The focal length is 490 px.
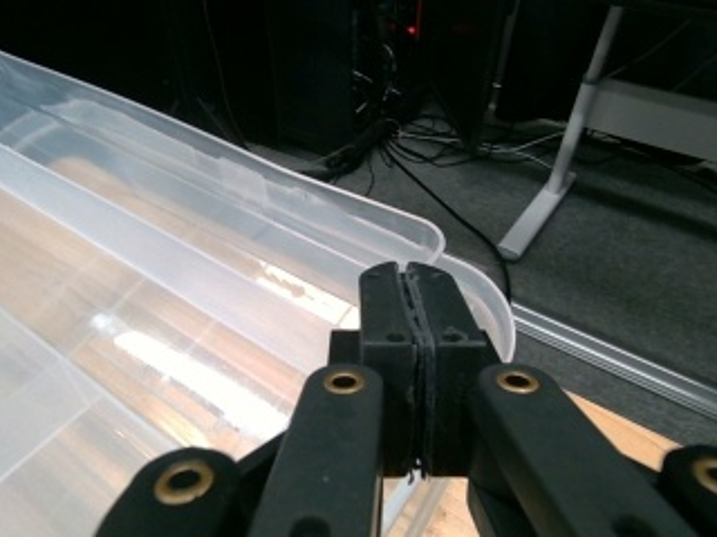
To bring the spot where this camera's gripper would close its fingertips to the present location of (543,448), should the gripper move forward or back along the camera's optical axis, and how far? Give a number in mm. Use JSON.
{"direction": "back", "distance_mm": 54}

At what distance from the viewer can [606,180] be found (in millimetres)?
1654

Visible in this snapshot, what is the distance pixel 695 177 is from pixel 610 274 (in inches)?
25.29

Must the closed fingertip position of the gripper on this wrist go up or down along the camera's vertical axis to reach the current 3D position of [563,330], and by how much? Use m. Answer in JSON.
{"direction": "down", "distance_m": 0.146}

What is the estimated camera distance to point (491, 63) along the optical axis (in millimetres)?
1583

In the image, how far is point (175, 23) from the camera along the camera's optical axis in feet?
3.92

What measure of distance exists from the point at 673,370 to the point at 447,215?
72.7 cm

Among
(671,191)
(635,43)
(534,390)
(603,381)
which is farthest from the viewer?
(671,191)

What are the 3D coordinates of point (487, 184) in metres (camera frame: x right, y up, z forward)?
(0.435, 0.283, 1.640)

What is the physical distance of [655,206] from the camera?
60.93 inches

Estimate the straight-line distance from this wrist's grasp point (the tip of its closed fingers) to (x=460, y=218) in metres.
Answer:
1.44

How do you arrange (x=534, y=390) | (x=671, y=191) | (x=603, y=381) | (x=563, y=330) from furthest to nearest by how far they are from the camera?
(x=671, y=191), (x=563, y=330), (x=603, y=381), (x=534, y=390)

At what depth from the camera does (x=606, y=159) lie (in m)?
1.73

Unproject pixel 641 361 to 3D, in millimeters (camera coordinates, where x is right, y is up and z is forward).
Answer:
(667, -219, 1135)

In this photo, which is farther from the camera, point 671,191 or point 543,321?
point 671,191

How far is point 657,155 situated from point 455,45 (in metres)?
0.80

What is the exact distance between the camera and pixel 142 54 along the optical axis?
1.26 metres

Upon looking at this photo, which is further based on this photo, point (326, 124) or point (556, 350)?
point (326, 124)

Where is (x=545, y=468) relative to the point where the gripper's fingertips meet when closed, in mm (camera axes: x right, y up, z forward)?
(12, -17, -57)

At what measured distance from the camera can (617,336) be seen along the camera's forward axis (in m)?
1.18

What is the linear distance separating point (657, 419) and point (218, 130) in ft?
4.44

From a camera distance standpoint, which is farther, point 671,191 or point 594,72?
point 671,191

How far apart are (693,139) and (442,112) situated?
3.078 ft

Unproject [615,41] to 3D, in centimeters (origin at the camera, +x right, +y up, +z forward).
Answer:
(70.2, 62.2, 131.8)

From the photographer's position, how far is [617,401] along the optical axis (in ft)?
3.48

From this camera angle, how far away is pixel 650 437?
297 millimetres

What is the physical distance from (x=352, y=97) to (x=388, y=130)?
28.6 cm
